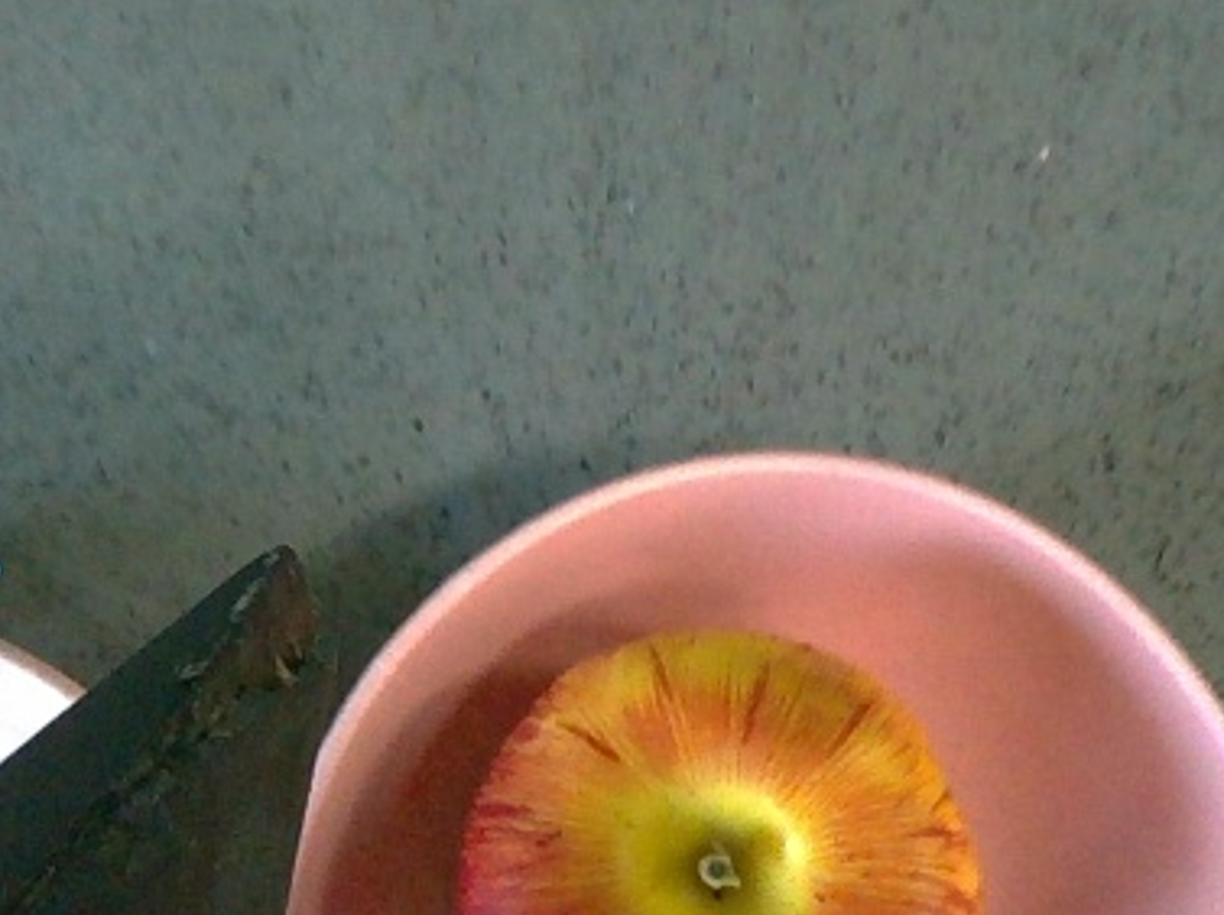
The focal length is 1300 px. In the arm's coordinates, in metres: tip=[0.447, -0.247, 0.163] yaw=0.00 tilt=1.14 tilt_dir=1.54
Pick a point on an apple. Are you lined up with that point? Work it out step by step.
Apple: pixel (715, 845)
Spot straight below the gripper: (738, 805)
Offset right in the picture ≈ -0.003 m
Offset up in the picture ≈ -0.005 m
Picture right, in the arm's axes = (cos(yaw), sin(yaw)) = (cos(0.00), sin(0.00)) = (1.000, 0.000)
Picture up, in the arm's axes = (-sin(yaw), cos(yaw)) = (0.000, 1.000)
Move = offset right × picture right + offset up × picture up = -0.003 × (1.000, 0.000) + (-0.005) × (0.000, 1.000) = (-0.003, -0.005) m
Goal = tip + move = (0.447, -0.247) + (-0.003, -0.005) = (0.444, -0.252) m
Length of the move = √((-0.003)² + (-0.005)²) = 0.006 m
Lined up (within 0.02 m)? 0.006 < 0.02, so yes
